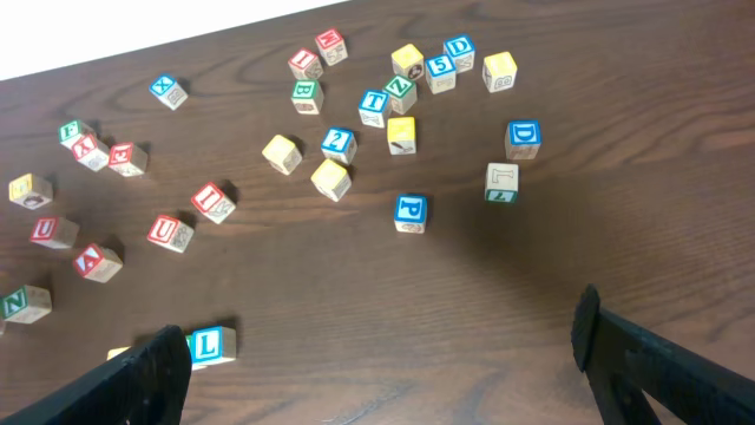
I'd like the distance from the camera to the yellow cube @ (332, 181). 42 cm
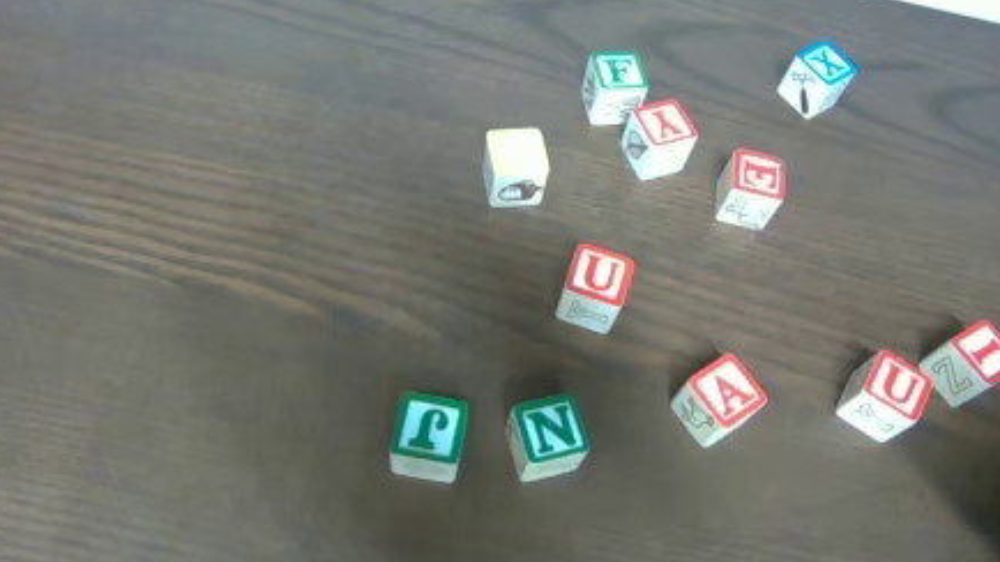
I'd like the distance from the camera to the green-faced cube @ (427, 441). 33 cm
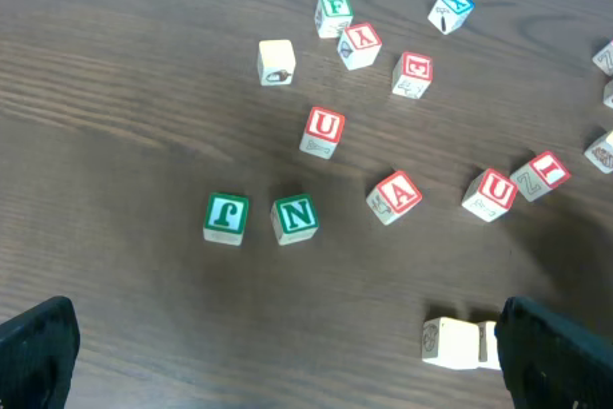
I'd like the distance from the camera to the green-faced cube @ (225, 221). 33 cm
